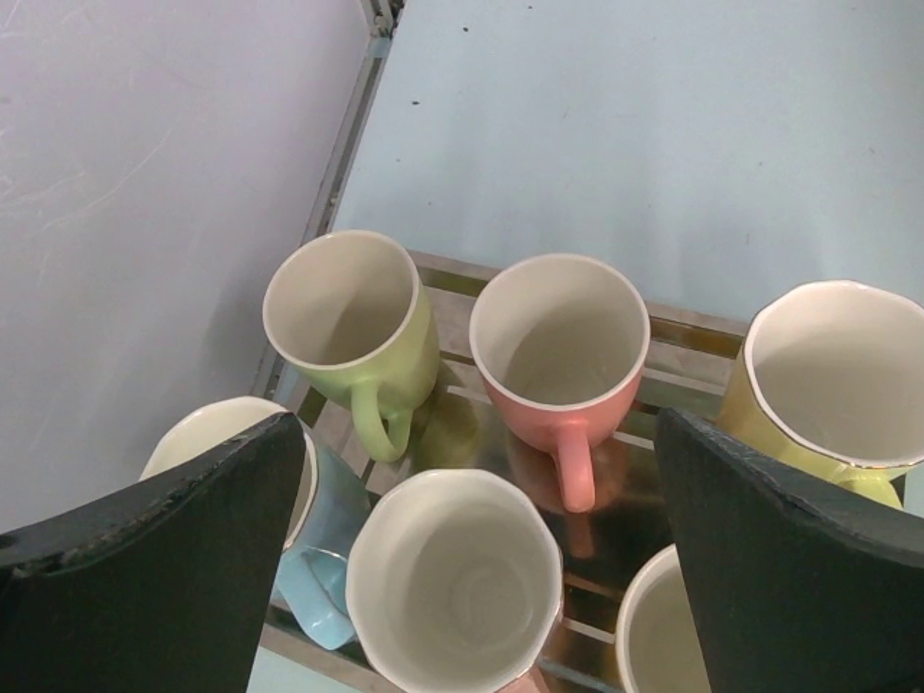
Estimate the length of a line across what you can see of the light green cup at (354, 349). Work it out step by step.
Physical size: about 7.3 cm
Opposite edges: (312, 386), (425, 288)
Apparent size = sqrt((425 - 312)^2 + (386 - 288)^2) = 150 px
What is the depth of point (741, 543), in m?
0.100
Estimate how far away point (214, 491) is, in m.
0.101
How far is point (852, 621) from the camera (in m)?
0.070
